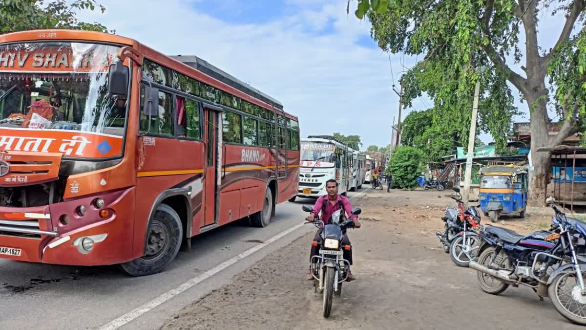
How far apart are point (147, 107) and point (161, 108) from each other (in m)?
0.53

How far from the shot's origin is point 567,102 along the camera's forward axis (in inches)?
602

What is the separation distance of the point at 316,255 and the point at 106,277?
2.83 m

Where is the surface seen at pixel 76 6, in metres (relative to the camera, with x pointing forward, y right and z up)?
(9.70, -5.06, 3.70)

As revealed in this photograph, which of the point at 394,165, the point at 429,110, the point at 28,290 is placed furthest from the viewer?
the point at 429,110

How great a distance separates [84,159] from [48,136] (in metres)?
0.57

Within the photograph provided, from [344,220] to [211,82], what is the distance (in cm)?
383

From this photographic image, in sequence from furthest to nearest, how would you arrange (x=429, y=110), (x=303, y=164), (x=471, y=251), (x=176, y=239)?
(x=429, y=110)
(x=303, y=164)
(x=471, y=251)
(x=176, y=239)

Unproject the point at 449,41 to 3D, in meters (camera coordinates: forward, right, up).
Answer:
(15.82, 5.95, 4.71)

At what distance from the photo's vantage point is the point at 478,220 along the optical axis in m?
7.68

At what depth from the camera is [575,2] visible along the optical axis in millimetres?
16031

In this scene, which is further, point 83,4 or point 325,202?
point 83,4

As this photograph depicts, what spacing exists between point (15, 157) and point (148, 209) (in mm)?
1574

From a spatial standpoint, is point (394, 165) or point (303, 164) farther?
point (394, 165)

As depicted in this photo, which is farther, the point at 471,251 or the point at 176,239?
the point at 471,251

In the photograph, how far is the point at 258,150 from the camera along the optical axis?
980 centimetres

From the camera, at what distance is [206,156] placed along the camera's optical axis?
7.06 metres

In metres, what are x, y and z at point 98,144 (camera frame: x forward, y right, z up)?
(4.72, -2.21, 0.23)

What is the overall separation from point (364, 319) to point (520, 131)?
98.9 feet

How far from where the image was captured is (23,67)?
5.17 meters

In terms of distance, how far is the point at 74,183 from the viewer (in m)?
4.62

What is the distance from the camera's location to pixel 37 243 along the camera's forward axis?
15.4 feet

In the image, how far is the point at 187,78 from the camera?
258 inches
